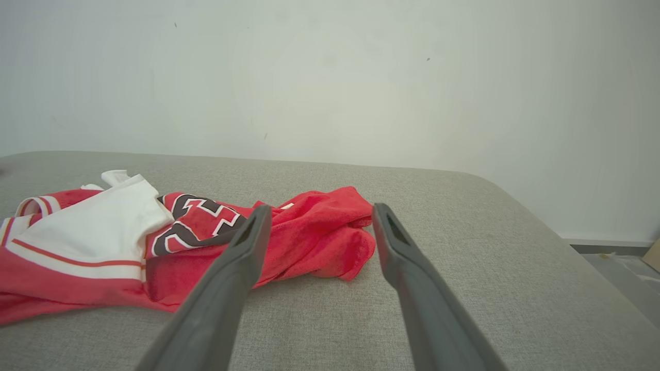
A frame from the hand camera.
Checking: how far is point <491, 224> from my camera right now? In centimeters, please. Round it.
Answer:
Approximately 34 cm
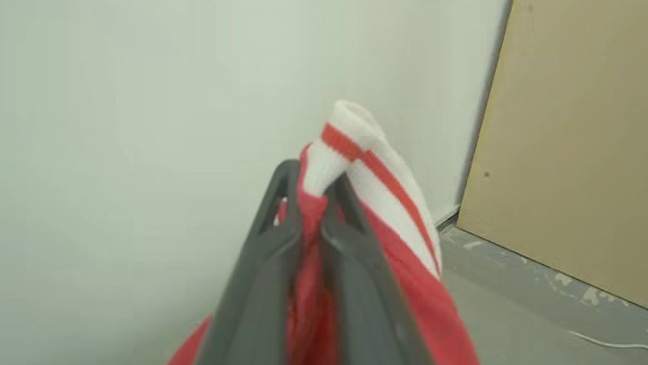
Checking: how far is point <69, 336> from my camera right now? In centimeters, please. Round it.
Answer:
Approximately 47 cm
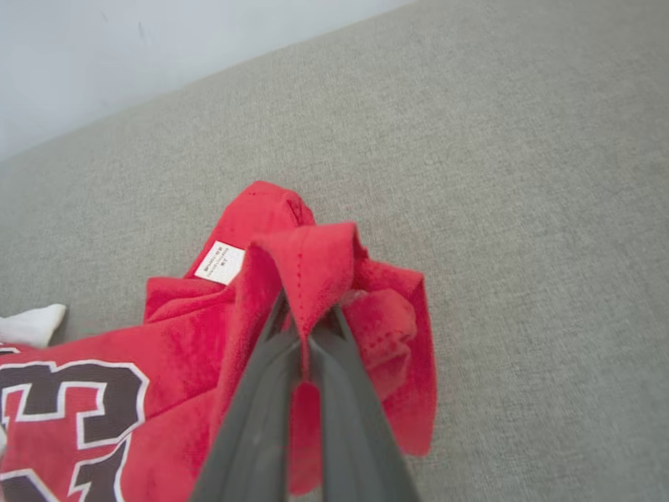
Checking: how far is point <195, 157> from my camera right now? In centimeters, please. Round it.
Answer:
Approximately 27 cm
